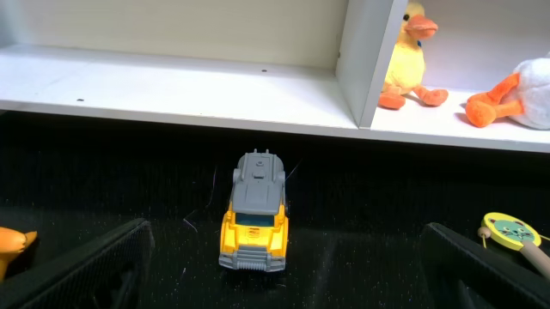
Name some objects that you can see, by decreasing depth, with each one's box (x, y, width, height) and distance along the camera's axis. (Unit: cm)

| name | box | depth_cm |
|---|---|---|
| yellow duck plush | [379, 3, 70, 106] | 34.3 |
| white shelf | [0, 45, 357, 89] | 34.2 |
| white shelf | [370, 90, 180, 62] | 31.6 |
| white plush toy | [466, 53, 84, 77] | 30.5 |
| yellow toy truck | [219, 149, 70, 123] | 23.2 |

